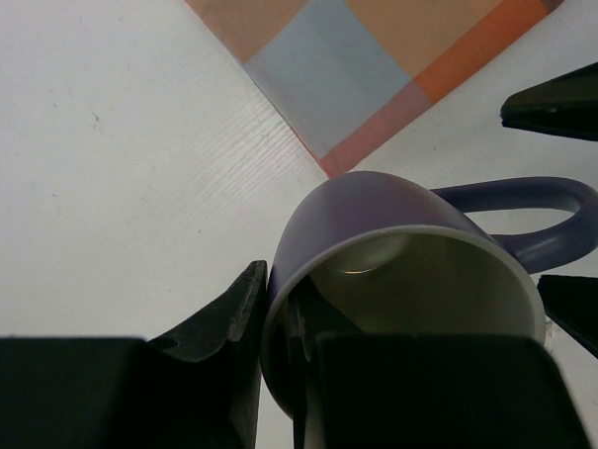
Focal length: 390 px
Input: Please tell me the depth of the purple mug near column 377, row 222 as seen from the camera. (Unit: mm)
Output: approx. 103 millimeters
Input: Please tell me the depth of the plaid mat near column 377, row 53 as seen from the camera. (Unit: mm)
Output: approx. 317 millimeters
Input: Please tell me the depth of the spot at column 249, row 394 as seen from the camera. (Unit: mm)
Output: approx. 99 millimeters
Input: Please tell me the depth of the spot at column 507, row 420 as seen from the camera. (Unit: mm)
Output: approx. 30 millimeters
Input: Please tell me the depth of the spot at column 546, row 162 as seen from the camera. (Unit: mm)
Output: approx. 323 millimeters
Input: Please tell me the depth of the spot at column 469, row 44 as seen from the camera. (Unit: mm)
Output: approx. 307 millimeters
